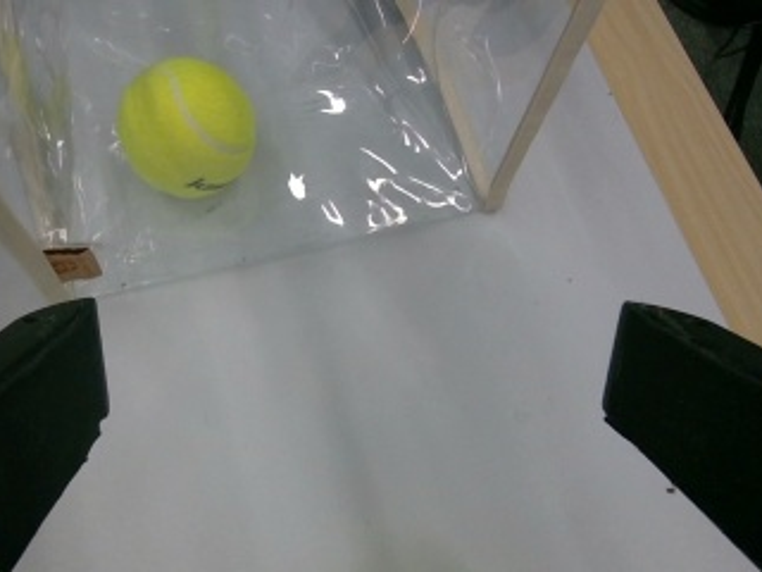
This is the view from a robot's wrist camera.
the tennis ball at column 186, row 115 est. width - 67 millimetres
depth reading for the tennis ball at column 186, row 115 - 232 millimetres
